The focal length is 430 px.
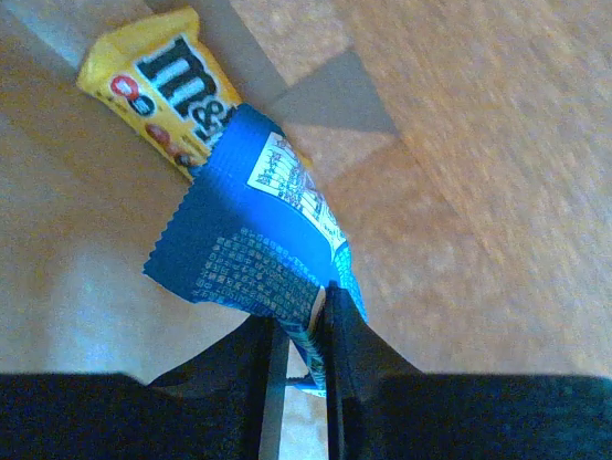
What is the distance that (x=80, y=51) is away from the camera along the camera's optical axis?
202mm

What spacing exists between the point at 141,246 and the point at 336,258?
14.1cm

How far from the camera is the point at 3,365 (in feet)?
0.600

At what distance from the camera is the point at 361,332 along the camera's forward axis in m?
0.100

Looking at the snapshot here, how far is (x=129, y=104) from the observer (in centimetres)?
19.5

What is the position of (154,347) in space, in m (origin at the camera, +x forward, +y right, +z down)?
(0.240, -0.083, 0.065)

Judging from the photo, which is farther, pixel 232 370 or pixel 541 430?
pixel 232 370

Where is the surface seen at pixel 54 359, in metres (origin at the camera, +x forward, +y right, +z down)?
(0.199, -0.114, 0.059)

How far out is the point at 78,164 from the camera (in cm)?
20.8

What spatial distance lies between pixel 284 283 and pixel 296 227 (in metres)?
0.017

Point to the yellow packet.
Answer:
[165,83]

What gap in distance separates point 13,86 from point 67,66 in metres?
0.026

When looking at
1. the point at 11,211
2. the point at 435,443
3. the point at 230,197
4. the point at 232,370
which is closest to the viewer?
the point at 435,443

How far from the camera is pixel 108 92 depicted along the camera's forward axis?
19.0 cm

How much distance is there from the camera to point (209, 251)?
0.350 feet

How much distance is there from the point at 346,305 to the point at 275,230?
0.097 feet

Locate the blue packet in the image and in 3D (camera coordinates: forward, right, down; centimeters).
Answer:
(261, 243), at (11.2, -1.1, 0.4)

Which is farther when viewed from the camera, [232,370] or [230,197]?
[230,197]

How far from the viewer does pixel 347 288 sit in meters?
0.140
